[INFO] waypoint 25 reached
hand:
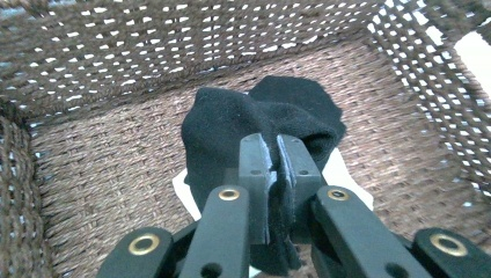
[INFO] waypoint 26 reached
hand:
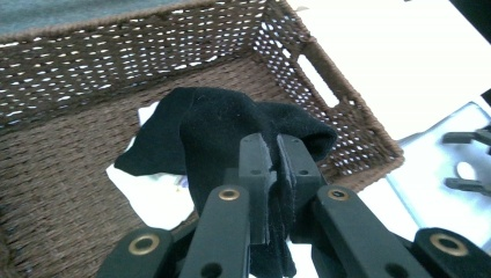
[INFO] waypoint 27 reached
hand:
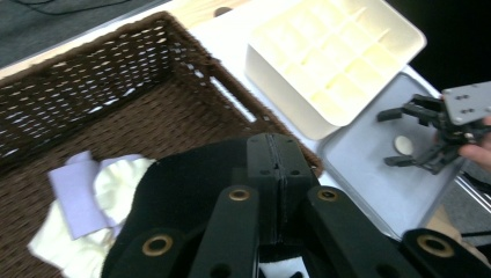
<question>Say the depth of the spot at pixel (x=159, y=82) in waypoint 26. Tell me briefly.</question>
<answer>About 35.8cm.</answer>
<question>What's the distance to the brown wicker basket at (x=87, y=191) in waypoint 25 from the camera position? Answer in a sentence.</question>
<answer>That's 22.0cm.</answer>
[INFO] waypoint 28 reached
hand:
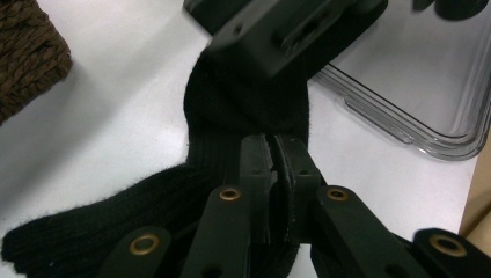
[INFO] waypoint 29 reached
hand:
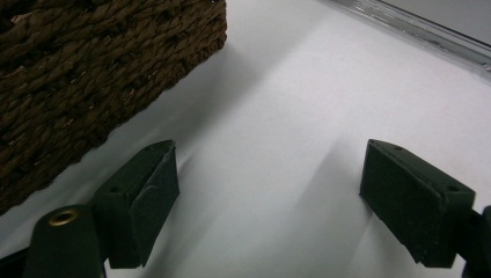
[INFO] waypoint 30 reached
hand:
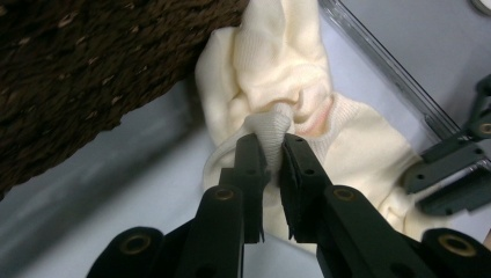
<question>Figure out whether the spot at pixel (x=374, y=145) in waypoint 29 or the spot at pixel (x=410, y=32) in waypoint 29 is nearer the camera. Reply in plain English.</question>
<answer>The spot at pixel (x=374, y=145) in waypoint 29, by the look of it.</answer>
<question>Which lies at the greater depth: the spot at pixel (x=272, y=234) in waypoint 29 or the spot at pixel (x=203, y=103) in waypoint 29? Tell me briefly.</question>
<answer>Probably the spot at pixel (x=203, y=103) in waypoint 29.</answer>
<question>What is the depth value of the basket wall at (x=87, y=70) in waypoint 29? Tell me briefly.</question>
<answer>Looks like 8.8cm.</answer>
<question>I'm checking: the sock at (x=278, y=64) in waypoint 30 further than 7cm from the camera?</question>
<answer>yep</answer>
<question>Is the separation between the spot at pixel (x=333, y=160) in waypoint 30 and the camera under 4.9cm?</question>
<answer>nope</answer>
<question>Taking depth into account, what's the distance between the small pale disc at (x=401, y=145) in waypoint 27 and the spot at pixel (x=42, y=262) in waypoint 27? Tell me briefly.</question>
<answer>Estimated: 53.5cm.</answer>
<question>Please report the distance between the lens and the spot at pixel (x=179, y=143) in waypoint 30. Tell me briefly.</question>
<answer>Around 12.8cm.</answer>
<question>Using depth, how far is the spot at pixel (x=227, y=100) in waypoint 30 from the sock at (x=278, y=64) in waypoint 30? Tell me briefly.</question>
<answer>approx 3.1cm</answer>
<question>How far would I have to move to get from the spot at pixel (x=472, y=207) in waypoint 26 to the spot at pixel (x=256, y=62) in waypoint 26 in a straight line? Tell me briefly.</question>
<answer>Around 41.9cm.</answer>
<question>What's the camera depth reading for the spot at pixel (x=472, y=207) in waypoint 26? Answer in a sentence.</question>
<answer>It's roughly 40.2cm from the lens.</answer>
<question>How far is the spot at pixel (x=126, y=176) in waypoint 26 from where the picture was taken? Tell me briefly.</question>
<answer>About 28.8cm from the camera.</answer>
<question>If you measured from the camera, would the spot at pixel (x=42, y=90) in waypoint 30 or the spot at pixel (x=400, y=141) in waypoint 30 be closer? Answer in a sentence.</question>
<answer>That would be the spot at pixel (x=42, y=90) in waypoint 30.</answer>
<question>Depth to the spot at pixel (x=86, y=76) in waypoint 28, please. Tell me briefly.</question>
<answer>Roughly 12.0cm.</answer>
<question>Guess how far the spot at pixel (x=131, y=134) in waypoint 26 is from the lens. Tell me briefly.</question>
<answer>Approximately 32.2cm.</answer>
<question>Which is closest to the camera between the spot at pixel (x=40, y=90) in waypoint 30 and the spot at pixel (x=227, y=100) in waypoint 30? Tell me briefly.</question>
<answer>Should be the spot at pixel (x=40, y=90) in waypoint 30.</answer>
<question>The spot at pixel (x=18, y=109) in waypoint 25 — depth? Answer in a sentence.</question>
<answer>The depth is 22.2cm.</answer>
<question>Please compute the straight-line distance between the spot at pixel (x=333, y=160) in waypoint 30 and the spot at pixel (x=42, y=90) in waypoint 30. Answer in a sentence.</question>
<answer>The distance is about 11.3cm.</answer>
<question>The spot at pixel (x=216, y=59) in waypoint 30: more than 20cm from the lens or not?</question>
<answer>nope</answer>
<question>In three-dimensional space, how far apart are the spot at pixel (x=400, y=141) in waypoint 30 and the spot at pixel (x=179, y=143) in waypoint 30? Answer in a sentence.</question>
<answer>It's about 10.7cm.</answer>
